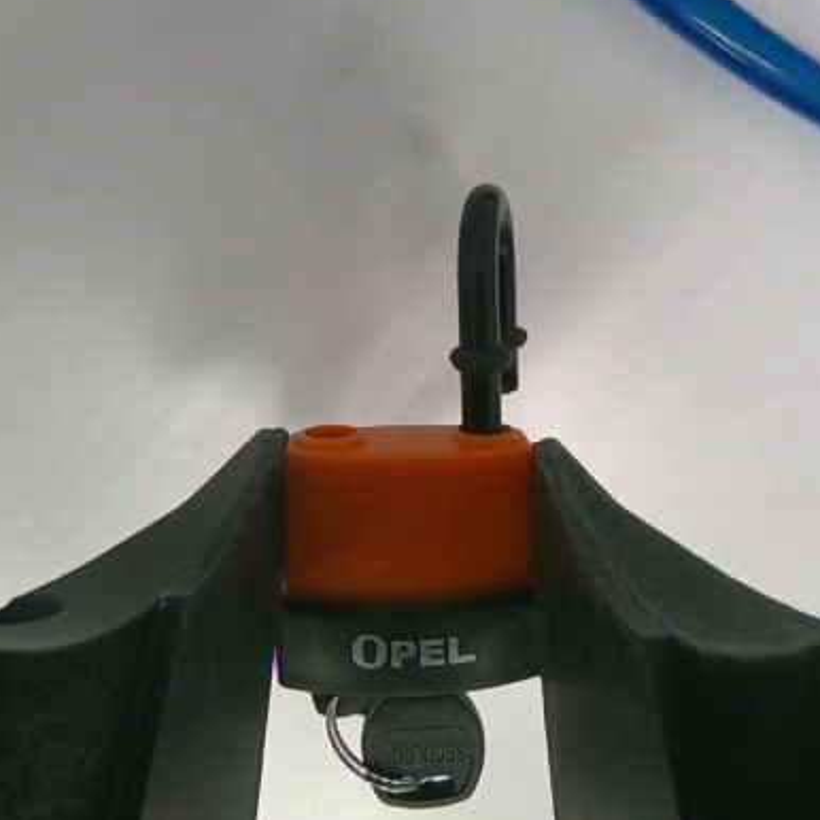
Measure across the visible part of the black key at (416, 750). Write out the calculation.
Physical size ≈ 2.1 cm
Edges: (362, 750), (483, 750)
Size in pixels = 483 − 362 = 121 px
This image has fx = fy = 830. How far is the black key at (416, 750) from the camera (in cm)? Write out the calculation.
Depth = focal length × physical size ÷ size in pixels = 830 × 2.1 ÷ 121 = 14.4 cm
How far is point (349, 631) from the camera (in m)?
0.126
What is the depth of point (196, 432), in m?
0.190
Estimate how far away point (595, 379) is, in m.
0.205
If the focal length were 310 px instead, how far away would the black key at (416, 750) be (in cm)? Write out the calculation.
Depth = focal length × physical size ÷ size in pixels = 310 × 2.1 ÷ 121 = 5.4 cm
